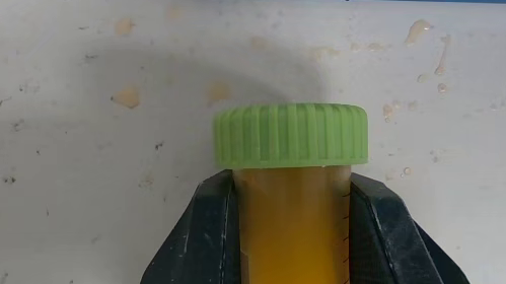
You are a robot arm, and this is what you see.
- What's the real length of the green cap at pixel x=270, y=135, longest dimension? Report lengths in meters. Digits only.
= 0.033
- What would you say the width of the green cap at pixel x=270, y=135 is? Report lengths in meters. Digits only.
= 0.013
